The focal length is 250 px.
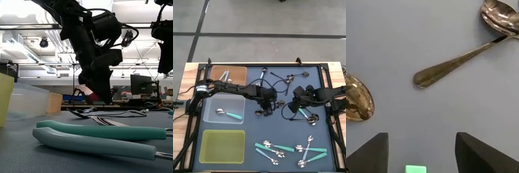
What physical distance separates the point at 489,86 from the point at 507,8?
0.280 feet

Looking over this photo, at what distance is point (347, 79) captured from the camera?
0.728 feet

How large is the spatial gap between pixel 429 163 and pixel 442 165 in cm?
1.3

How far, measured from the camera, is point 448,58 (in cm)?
25.9

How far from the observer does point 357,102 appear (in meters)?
0.22

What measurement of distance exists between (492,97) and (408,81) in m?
0.09

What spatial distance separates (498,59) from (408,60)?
0.09 metres

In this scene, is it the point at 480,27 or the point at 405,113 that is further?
the point at 480,27

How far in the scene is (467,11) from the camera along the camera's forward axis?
28.0cm

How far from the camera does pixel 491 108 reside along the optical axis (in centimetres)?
25.0

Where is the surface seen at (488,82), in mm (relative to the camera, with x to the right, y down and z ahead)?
(56, -4, 258)

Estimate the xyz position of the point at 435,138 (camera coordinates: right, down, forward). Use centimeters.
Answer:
(0.2, 4.9, 23.1)

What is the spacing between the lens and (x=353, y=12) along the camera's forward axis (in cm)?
25.6

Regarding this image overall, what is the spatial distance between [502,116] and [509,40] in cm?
8.4

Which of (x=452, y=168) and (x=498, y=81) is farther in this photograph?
(x=498, y=81)

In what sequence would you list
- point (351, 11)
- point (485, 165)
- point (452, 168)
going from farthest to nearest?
1. point (351, 11)
2. point (452, 168)
3. point (485, 165)

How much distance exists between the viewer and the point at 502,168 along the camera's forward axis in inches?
2.94

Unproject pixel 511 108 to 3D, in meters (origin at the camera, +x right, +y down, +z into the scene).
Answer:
(0.077, 0.022, 0.254)

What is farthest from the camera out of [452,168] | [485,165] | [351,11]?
[351,11]

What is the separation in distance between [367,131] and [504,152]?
0.428 feet

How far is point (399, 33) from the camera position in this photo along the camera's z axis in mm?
258

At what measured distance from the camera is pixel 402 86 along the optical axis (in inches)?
9.50

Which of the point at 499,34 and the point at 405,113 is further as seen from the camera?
the point at 499,34
